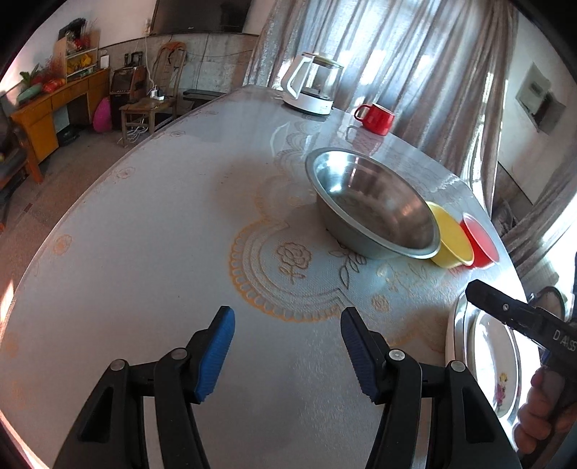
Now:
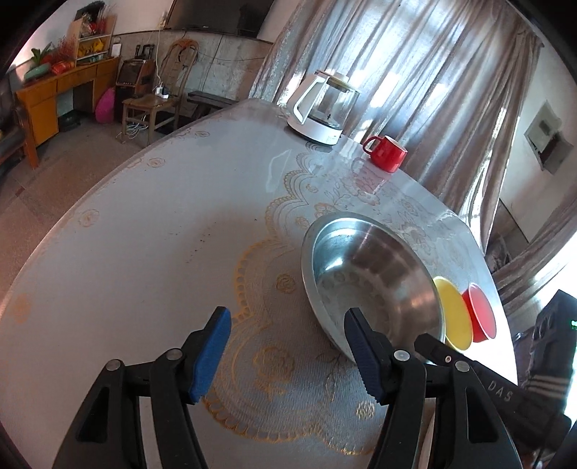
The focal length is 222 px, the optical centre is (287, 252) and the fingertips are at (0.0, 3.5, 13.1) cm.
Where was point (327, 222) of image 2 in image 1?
[320, 153]
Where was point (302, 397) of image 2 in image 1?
[321, 283]
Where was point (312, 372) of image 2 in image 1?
[327, 264]
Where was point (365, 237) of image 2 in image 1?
[357, 167]
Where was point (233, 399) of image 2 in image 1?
[260, 280]
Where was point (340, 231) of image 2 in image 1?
[335, 161]
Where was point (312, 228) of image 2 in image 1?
[311, 154]
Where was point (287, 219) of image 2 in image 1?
[292, 164]
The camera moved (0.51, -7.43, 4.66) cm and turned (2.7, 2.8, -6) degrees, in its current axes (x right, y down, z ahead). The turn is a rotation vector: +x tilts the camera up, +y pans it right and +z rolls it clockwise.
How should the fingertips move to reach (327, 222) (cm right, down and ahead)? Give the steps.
Same point in image 1: (320, 153)
Lens distortion: too large to triangulate
Depth ≈ 19.7 cm
Right of the camera = (x - centre x) * depth / focal length = (327 - 287) * 19.7 / 222 = 3.5 cm
Down from the camera = (y - centre y) * depth / focal length = (222 - 252) * 19.7 / 222 = -2.7 cm
Offset = (right, down, depth) - fingertips = (3.5, -2.7, 19.7) - (0.0, 3.5, 13.1) = (3.5, -6.2, 6.6) cm
Between the fingers? no
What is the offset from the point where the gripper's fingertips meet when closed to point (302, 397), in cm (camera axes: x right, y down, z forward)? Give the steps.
Same point in image 1: (321, 283)
Lens distortion: too large to triangulate
Depth ≈ 14.6 cm
Right of the camera ≈ 1.2 cm
Down from the camera ≈ 11.3 cm
Offset = (right, down, depth) - fingertips = (1.2, 11.3, 14.6) - (0.0, 3.5, 13.1) = (1.2, 7.8, 1.5) cm
Between the fingers? no
